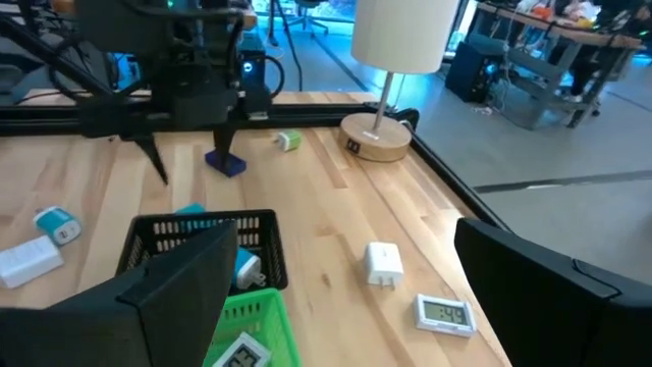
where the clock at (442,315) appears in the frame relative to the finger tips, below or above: below
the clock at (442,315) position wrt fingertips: right: 11.7 centimetres, down: 20.6 centimetres, forward: 19.0 centimetres
